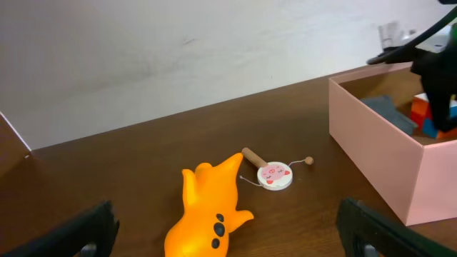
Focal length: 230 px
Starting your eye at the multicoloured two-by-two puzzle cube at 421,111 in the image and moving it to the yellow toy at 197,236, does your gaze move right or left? Left.
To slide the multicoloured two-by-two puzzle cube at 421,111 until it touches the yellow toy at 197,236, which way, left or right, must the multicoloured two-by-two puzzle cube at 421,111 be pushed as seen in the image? Left.
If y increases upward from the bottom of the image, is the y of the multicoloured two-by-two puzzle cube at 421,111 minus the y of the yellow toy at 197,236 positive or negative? Positive.
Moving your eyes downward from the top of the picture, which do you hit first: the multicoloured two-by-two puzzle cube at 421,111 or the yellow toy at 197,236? The multicoloured two-by-two puzzle cube.
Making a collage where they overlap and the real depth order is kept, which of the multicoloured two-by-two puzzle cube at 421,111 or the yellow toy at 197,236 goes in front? The yellow toy.
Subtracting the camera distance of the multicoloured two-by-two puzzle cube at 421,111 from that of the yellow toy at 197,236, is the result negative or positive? Negative.
